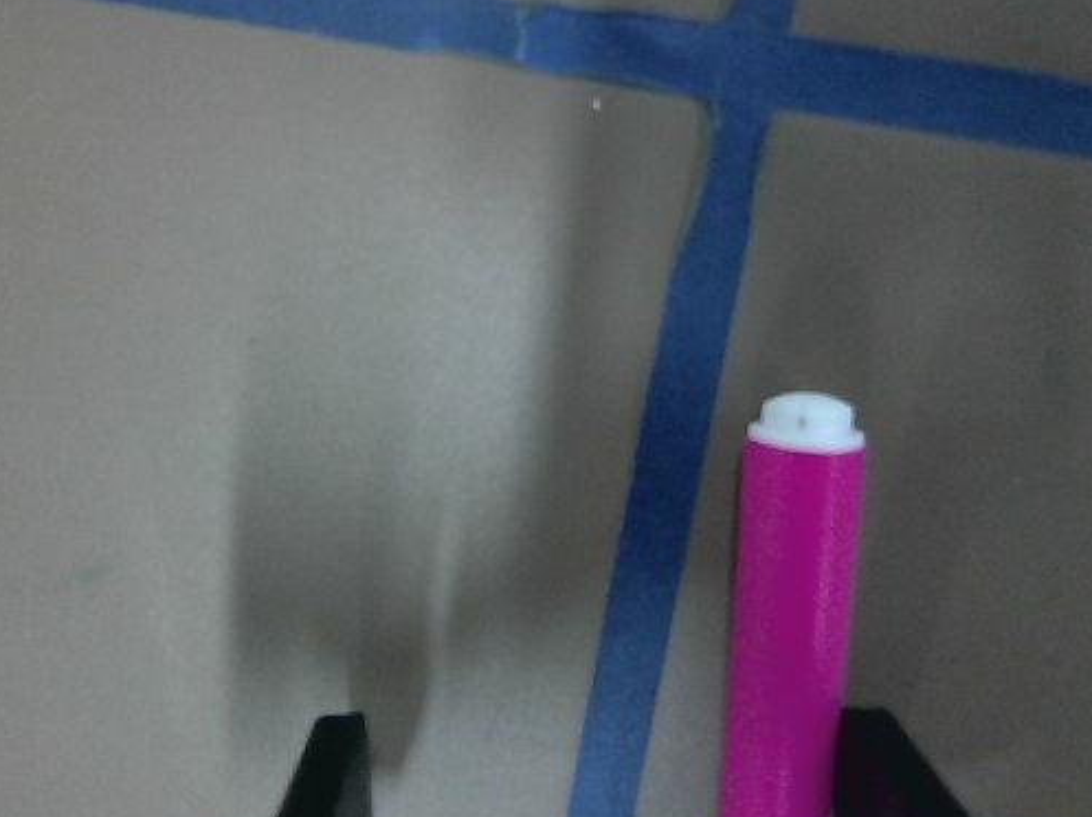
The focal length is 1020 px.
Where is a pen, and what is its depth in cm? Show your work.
Position in the image: (805, 451)
Edge pixels: (731, 650), (847, 659)
Size in pixels = sqrt((847 - 731)^2 + (659 - 650)^2) = 116 px
Actual size: about 1.6 cm
Distance from the camera = focal length * actual size / size in pixels = 1020 * 1.6 / 116 = 14.1 cm
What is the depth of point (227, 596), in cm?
15.7
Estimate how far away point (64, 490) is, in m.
0.158
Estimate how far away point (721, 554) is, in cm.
14.9
